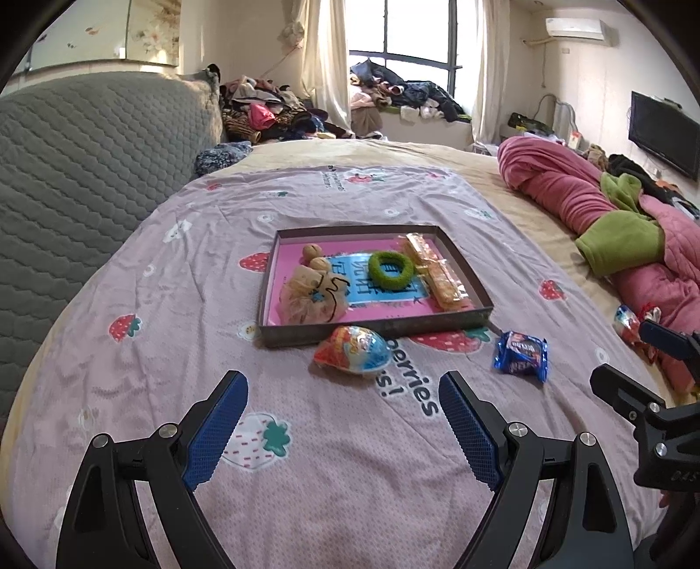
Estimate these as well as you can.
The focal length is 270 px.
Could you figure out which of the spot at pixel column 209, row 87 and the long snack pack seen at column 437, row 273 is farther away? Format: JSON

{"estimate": "spot at pixel column 209, row 87"}

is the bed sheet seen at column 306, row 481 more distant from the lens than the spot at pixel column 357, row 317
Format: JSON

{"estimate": false}

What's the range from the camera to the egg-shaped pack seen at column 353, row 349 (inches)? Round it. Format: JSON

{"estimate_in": 10}

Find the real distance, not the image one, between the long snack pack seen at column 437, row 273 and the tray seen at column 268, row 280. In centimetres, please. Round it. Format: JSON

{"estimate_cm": 24}

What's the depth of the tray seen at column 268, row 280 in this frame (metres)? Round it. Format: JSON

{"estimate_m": 0.37}

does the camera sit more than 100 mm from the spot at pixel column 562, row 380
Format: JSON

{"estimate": true}

